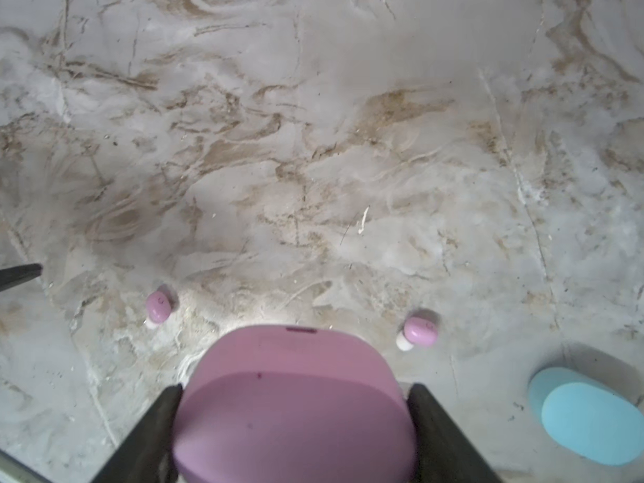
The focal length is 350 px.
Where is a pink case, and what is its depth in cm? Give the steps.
Location: (294, 429)
Endpoints: (174, 422), (412, 422)
Apparent size = 412 − 174 = 238 px
Real size ≈ 5.7 cm
Distance = focal length × real size ÷ apparent size = 350 × 5.7 ÷ 238 = 8.4 cm
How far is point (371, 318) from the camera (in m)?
0.252
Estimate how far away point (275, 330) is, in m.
0.098
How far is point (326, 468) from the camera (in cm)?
8.1
